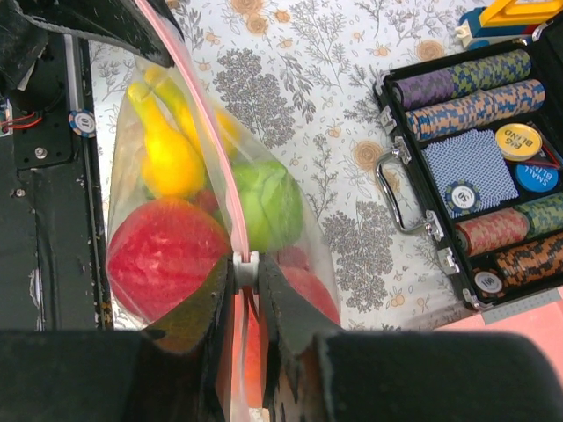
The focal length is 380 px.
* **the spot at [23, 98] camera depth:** 426mm
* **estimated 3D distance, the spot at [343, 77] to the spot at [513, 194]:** 252mm
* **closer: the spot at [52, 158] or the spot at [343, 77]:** the spot at [52, 158]
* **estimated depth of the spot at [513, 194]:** 468mm
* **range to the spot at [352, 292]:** 445mm
